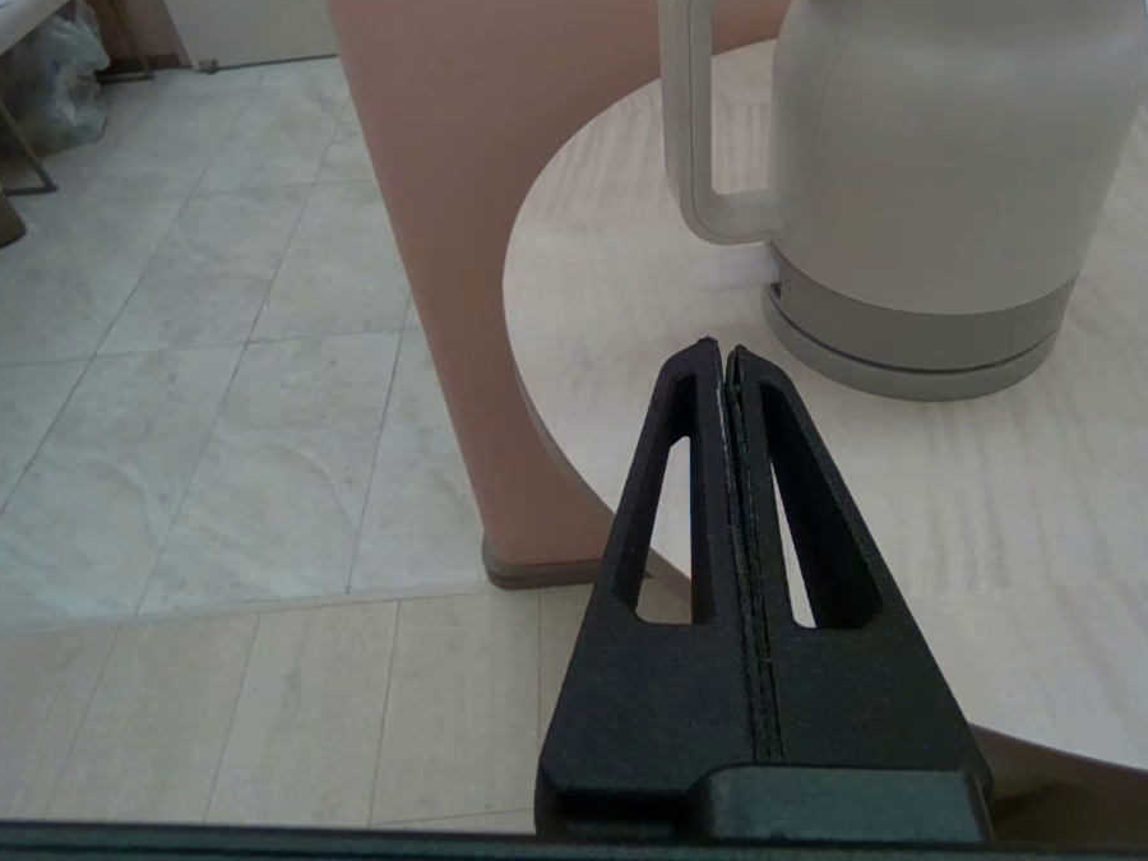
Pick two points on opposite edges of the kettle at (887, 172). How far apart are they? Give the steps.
Physical span ≈ 16.7 cm
Endpoints: (666, 172), (1114, 172)
Apparent span = 1114 - 666 = 448 px
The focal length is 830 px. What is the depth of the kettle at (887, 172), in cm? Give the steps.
Distance from the camera = focal length * physical span / apparent span = 830 * 16.7 / 448 = 30.9 cm
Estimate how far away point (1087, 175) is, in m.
0.299
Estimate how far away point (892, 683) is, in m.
0.079
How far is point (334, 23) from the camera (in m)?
0.632
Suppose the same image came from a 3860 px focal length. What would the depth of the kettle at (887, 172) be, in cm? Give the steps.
Distance from the camera = focal length * physical span / apparent span = 3860 * 16.7 / 448 = 143.9 cm
